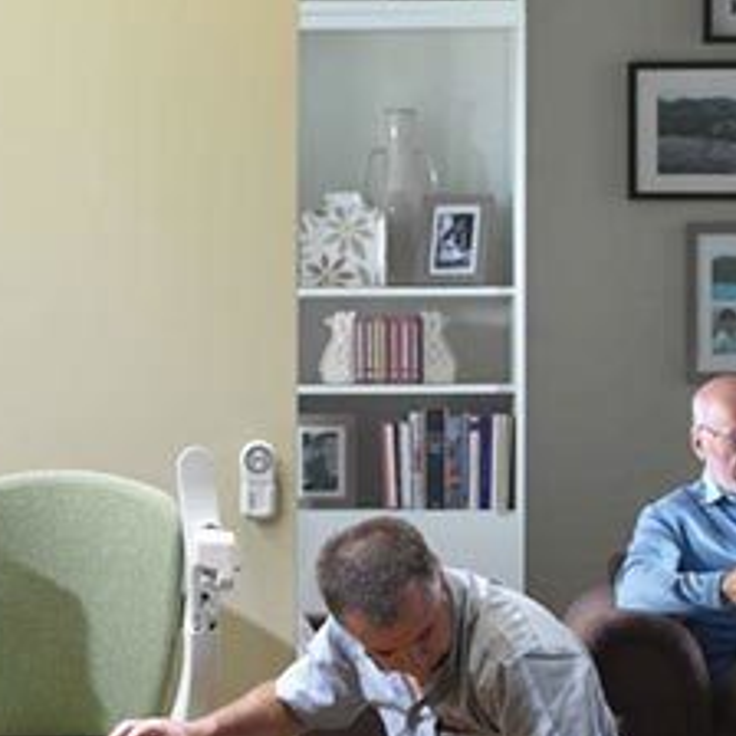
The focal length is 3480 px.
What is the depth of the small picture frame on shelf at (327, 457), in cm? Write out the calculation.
Edges: (322, 420), (325, 505)
Actual size ≈ 22.7 cm
Size in the image = √((325 − 322)² + (505 − 420)²) = 85 px
Depth = focal length × actual size / size in the image = 3480 × 22.7 / 85 = 929.4 cm
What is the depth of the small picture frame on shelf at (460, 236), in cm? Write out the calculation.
Edges: (457, 200), (457, 283)
Actual size ≈ 22.0 cm
Size in the image = 283 − 200 = 83 px
Depth = focal length × actual size / size in the image = 3480 × 22.0 / 83 = 922.4 cm
